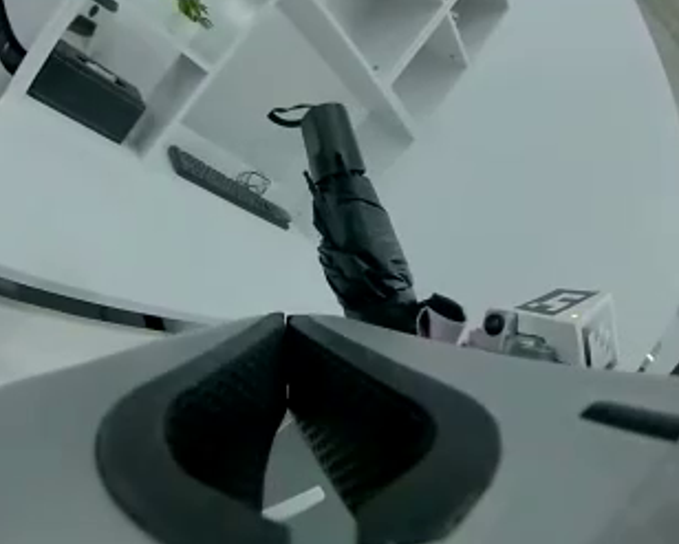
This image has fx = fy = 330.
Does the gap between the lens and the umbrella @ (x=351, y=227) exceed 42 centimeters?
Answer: No.
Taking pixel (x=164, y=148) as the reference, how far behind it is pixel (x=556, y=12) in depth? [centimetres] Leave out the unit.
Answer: 23.1
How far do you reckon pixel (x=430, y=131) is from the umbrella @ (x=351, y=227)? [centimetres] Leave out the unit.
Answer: 100.8
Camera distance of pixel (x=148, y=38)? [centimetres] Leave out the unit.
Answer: 96.0
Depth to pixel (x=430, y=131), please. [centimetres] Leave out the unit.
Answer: 104.6
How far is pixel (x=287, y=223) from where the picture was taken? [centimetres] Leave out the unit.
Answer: 104.4
